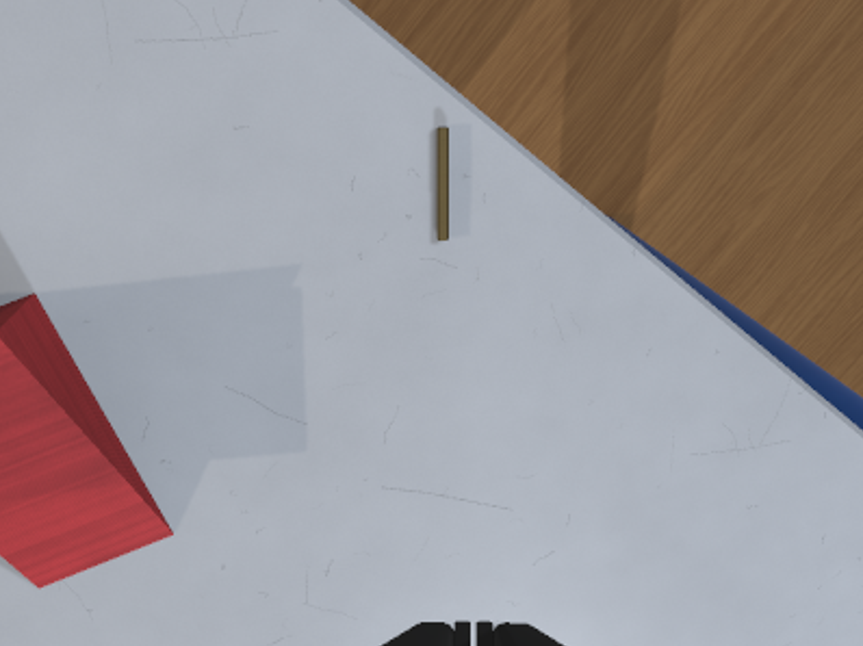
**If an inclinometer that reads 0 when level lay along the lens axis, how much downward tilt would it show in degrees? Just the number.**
69

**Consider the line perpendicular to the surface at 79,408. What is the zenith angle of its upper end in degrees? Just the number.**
89

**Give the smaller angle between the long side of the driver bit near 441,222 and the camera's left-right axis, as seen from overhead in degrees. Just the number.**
90

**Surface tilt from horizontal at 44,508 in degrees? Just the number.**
20

